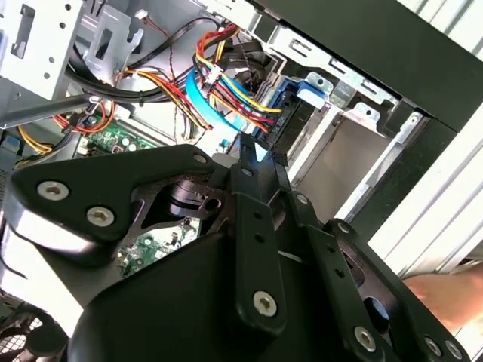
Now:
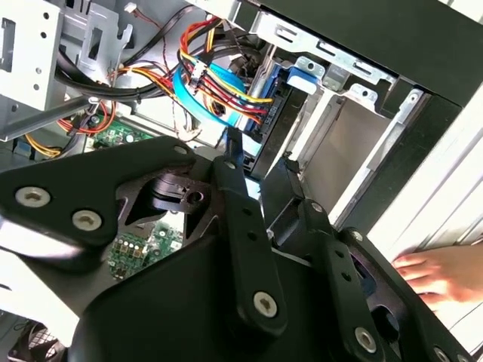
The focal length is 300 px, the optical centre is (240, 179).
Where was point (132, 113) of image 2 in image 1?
[130, 117]
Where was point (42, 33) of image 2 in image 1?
[61, 23]
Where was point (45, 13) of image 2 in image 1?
[67, 5]
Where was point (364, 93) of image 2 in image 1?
[368, 112]
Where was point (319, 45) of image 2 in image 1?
[331, 62]
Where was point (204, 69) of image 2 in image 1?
[220, 74]
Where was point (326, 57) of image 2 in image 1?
[336, 74]
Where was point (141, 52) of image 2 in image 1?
[146, 58]
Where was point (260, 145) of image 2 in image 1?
[266, 152]
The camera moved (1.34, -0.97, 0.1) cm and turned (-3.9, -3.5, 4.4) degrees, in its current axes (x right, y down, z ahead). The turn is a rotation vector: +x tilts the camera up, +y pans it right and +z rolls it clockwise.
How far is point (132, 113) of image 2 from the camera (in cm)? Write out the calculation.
Same point in image 1: (130, 117)
Lens distortion: small
Corrected for the turn = (130, 117) rotated by (3.9, 3.5, -4.4) degrees = (144, 105)
Shift in x = 144 − 132 = 12 px
Pixels from centre = 144 − 240 = -96 px
Depth = (focal length × move right − pixels from centre × move ahead) / shift = (300 × 1.34 − (-96) × 0.1) / 12 = (402 − (-9.6)) / 12 = 411.6 / 12 = 34.3 cm
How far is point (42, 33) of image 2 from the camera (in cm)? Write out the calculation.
Same point in image 1: (61, 23)
Lens distortion: small
Corrected for the turn = (61, 23) rotated by (3.9, 3.5, -4.4) degrees = (67, 16)
Shift in x = 67 − 42 = 25 px
Pixels from centre = 67 − 240 = -173 px
Depth = (focal length × move right − pixels from centre × move ahead) / shift = (300 × 1.34 − (-173) × 0.1) / 25 = (402 − (-17.3)) / 25 = 419.3 / 25 = 16.8 cm
